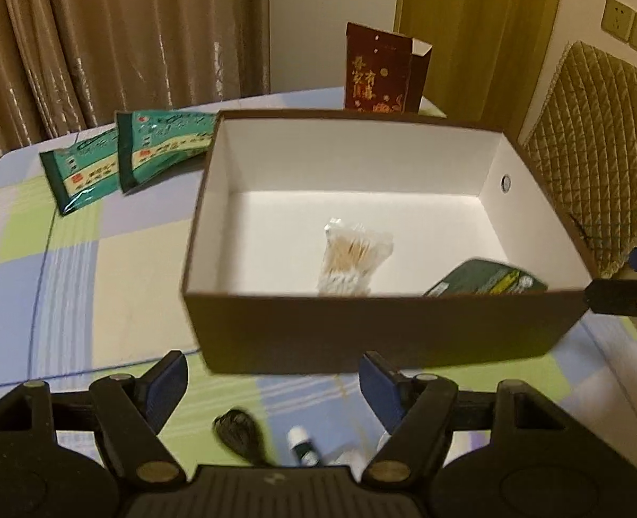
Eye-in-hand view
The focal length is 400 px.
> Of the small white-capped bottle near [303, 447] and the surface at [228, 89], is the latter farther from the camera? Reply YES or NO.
YES
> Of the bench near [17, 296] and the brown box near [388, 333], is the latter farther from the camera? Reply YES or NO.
NO
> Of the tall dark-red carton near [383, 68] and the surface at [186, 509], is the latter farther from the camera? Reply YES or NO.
NO
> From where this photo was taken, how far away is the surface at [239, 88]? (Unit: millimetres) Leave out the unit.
1448
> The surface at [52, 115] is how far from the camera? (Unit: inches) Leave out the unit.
45
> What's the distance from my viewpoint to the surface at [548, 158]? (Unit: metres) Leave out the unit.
0.87
